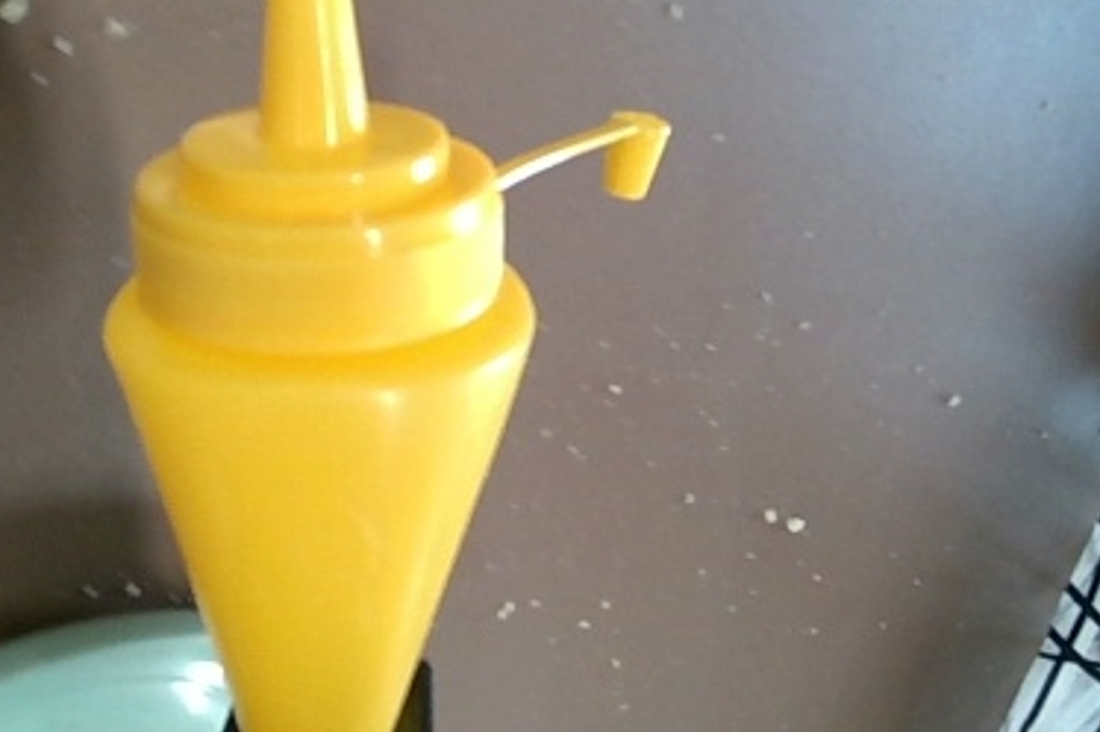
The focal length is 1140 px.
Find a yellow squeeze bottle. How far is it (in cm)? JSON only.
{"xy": [325, 324], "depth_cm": 10.9}
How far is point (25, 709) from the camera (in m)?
0.274
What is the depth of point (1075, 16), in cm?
34.5
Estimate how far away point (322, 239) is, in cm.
10.7
